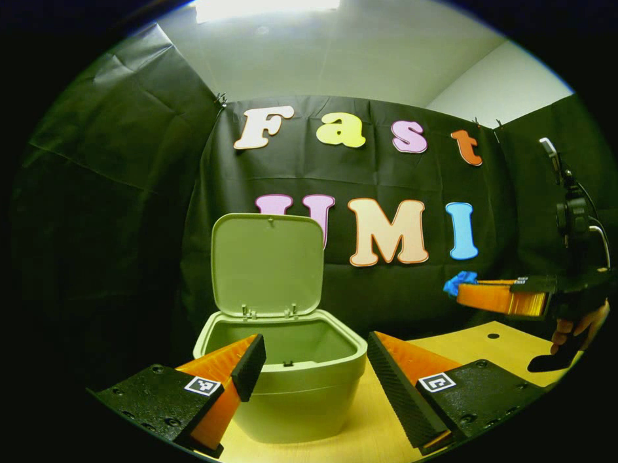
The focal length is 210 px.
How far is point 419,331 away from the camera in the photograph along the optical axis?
0.702 meters

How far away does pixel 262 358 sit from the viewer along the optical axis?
0.122 metres

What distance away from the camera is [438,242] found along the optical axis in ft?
2.424

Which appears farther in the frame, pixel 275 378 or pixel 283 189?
pixel 283 189

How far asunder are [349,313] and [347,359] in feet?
1.955

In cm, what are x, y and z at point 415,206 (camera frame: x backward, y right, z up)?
(-76.9, 43.7, 11.6)

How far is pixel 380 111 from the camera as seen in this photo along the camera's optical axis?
84.8cm

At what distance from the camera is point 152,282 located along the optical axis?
1.875ft

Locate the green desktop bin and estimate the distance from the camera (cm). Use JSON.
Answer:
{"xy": [289, 389], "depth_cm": 17.0}

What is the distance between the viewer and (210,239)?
0.801 m

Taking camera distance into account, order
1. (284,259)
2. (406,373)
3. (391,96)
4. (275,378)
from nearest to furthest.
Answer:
(406,373), (275,378), (284,259), (391,96)

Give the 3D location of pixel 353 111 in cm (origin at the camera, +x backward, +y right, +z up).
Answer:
(-85.5, 21.4, 68.1)

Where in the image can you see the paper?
(459, 282)

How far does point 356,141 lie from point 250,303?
2.769 ft

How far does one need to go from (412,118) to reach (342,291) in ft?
3.374

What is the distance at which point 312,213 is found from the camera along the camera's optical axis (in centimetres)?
79.3

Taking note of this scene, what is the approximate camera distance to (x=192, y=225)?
808 mm

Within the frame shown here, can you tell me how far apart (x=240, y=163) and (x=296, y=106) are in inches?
17.59

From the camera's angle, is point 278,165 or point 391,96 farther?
point 391,96
